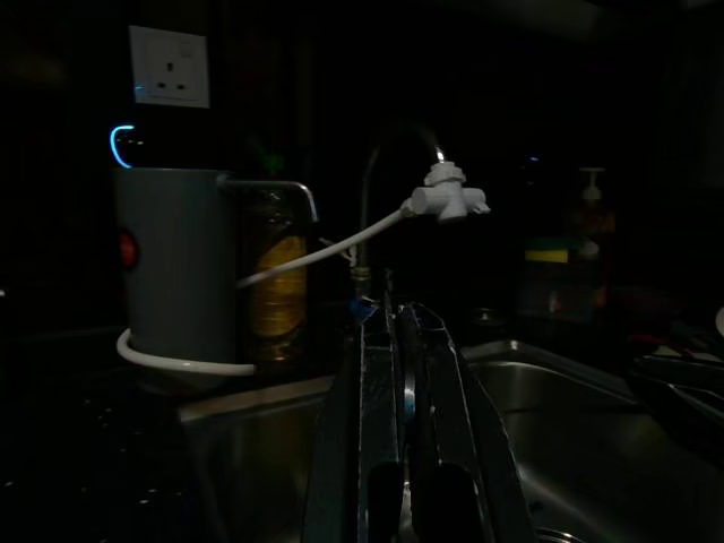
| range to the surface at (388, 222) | 51 cm |
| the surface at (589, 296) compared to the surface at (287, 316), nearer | the surface at (287, 316) |
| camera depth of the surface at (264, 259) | 57 cm |
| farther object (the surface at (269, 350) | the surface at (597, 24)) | the surface at (597, 24) |
